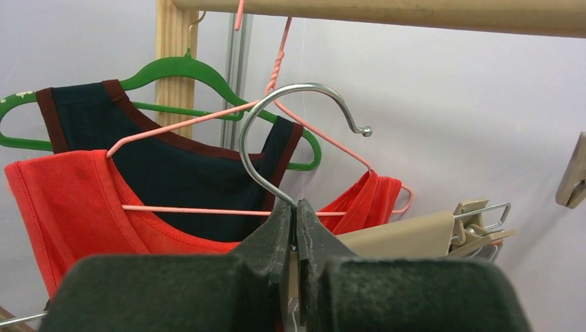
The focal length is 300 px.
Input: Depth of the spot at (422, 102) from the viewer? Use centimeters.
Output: 36.1
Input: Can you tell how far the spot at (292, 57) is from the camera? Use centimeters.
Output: 50.7
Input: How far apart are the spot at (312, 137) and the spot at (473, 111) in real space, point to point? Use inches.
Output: 8.5
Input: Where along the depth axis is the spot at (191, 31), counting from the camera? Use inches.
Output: 14.2
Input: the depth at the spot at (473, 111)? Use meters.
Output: 0.323
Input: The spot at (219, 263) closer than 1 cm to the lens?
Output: no
